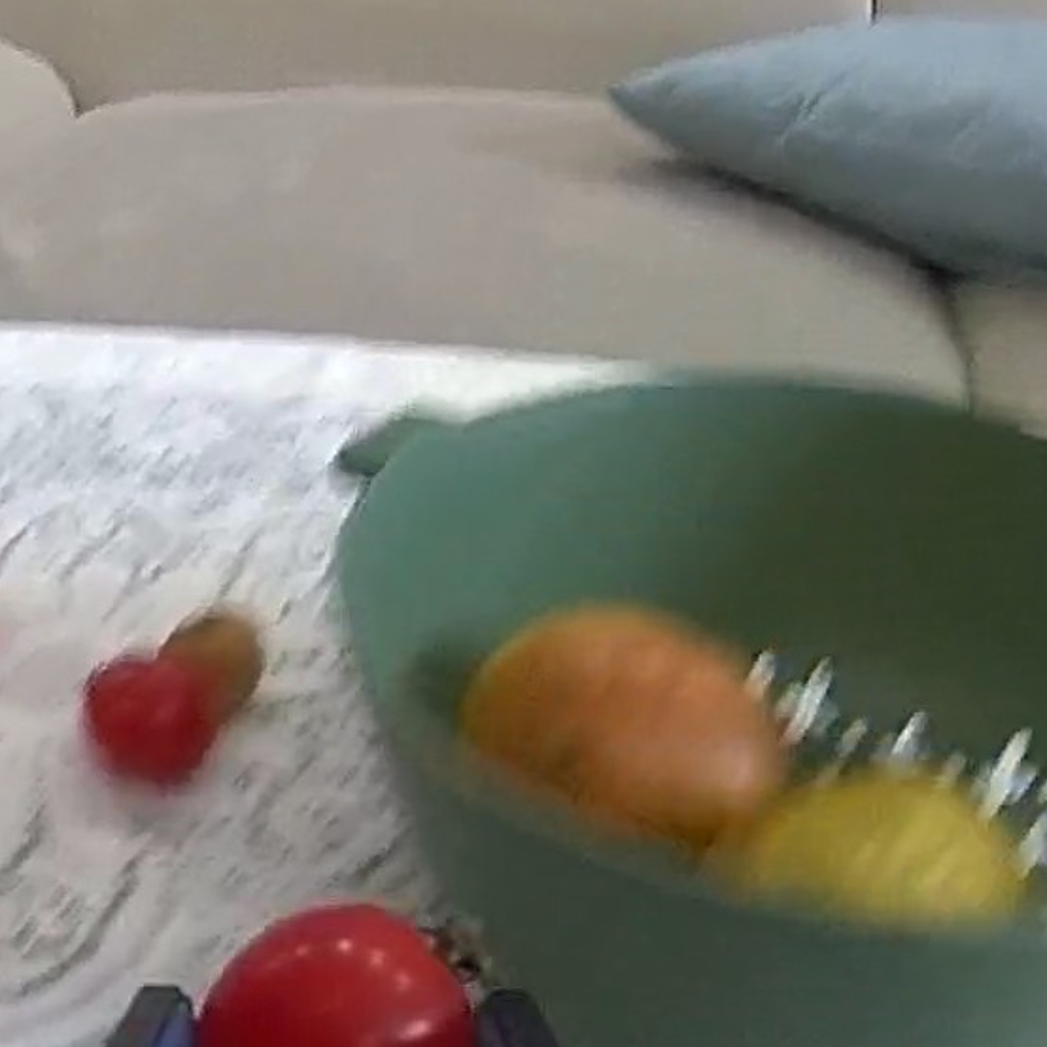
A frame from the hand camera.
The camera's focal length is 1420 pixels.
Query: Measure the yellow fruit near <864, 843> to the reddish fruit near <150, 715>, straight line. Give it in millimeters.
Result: 170
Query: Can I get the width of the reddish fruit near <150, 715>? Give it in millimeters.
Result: 31
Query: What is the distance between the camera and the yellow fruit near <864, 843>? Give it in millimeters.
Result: 213
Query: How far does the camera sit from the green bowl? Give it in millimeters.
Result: 320
